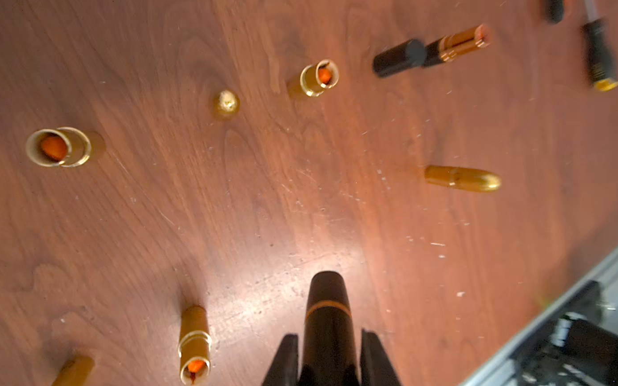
Tell me how far it is between the surface at (x=287, y=131) and the surface at (x=38, y=44). No need to be exact.
about 157 millimetres
Any idea how far the surface at (x=479, y=366) is from the black lipstick @ (x=326, y=304)? No need to be exact.
about 384 millimetres
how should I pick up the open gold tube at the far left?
Grip the outer sides gently, avoid the orange inside.
How far off is the surface at (x=283, y=317) from whoever took this picture? No need to be exact.
about 266 millimetres
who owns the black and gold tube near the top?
Can't tell who owns it from the photo.
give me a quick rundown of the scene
Looking down at a reddish-brown wood-grain surface with several gold, lipstick-like tubes and pieces spread around, some open with orange inside. There's a black and gold tube near the top and a tool with a black and yellow handle in the top right corner. The gripper's dark fingers come in from the bottom, around a dark tube with an orange band.
